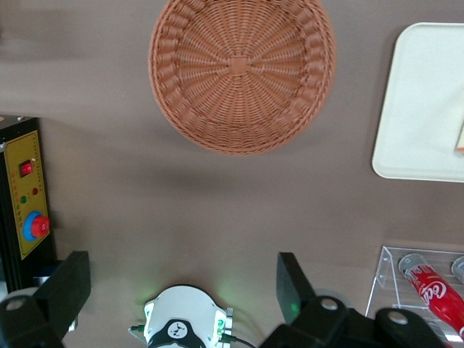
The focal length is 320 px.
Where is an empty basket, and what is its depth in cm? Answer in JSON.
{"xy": [241, 57], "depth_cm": 53.7}
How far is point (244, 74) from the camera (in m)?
0.55
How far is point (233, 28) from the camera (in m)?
0.53
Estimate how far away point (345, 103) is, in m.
0.56
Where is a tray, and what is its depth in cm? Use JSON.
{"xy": [424, 109], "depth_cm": 54.7}
